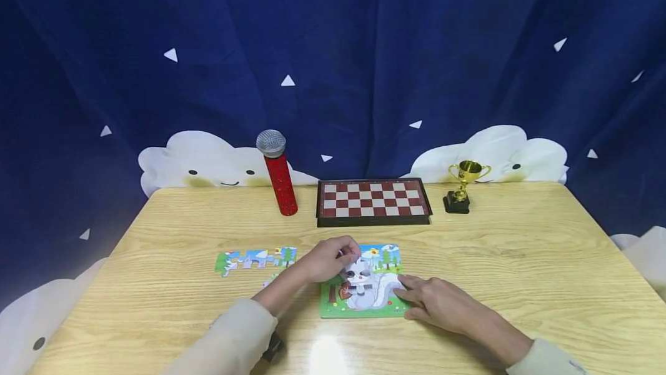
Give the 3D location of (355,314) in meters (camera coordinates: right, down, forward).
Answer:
(0.038, 0.228, 0.496)

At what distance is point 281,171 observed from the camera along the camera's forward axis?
57.4 cm

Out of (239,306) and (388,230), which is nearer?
(239,306)

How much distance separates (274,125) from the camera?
57.0cm

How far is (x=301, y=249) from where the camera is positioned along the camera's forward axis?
60.3cm

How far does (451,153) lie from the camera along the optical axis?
2.042 ft

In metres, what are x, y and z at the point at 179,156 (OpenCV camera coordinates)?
(-0.326, -0.074, 0.649)

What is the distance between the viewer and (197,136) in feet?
1.961

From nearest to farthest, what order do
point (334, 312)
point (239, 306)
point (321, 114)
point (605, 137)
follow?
point (239, 306), point (334, 312), point (321, 114), point (605, 137)

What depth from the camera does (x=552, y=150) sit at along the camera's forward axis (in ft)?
2.046

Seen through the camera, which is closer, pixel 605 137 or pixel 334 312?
pixel 334 312

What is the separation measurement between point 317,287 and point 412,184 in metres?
0.317

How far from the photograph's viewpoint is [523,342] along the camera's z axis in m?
0.358

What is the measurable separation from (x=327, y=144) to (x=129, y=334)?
480 mm

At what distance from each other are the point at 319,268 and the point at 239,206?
33.1cm

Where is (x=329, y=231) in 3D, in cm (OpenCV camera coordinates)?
(-0.7, 10.1, 62.4)

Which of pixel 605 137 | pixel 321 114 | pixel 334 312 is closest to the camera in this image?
pixel 334 312

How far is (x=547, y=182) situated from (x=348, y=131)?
508mm

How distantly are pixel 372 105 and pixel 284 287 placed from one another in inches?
14.01

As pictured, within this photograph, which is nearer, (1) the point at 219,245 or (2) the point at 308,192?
(1) the point at 219,245

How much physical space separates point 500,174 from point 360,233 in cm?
37.2

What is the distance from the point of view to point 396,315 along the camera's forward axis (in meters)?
0.492

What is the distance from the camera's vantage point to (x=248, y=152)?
2.081 feet
